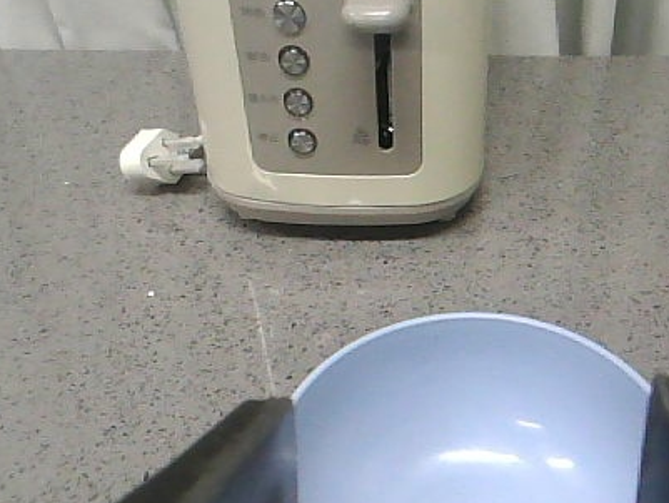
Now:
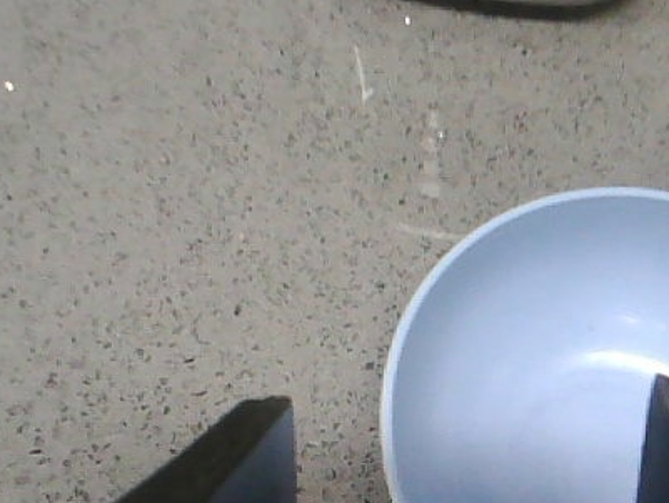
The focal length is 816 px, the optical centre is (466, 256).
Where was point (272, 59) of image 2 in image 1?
[178, 288]
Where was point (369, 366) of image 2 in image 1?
out of view
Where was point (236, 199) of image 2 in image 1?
[146, 392]
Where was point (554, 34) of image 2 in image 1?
[409, 247]
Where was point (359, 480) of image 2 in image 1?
out of view
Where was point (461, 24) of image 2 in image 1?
[334, 248]
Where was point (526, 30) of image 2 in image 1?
[386, 247]
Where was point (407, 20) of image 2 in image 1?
[290, 250]
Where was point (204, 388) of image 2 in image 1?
out of view
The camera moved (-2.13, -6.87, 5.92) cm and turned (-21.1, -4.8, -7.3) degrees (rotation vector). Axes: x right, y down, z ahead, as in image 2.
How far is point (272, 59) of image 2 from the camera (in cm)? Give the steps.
Same point in image 1: (178, 288)
Lens distortion: small
With the camera's turn undone = (178, 288) rotated by (21.1, 4.8, 7.3) degrees = (256, -54)
Parallax in y = -54 - 59 = -113 px
Pixels from centre = -54 - 256 = -310 px
Depth = (focal length × move down - pixels from centre × move ahead) / parallax = (816 × (-6.87) - (-310) × 5.92) / (-113) = (-5605.92 - (-1835.2)) / (-113) = -3770.72 / (-113) = 33.4 cm
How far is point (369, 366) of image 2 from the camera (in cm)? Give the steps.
Same point in image 1: out of view, so can't triangulate
Estimated depth ≈ 26.6 cm
